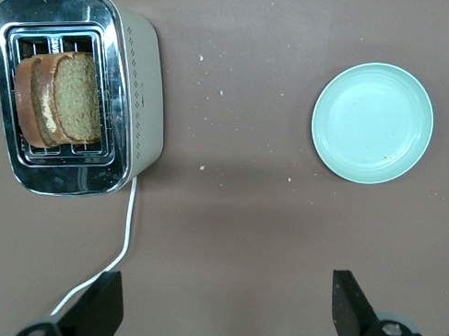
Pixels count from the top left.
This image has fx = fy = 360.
the bread at 56,95 how wide
Answer in a sentence. It's about 3.5 in across.
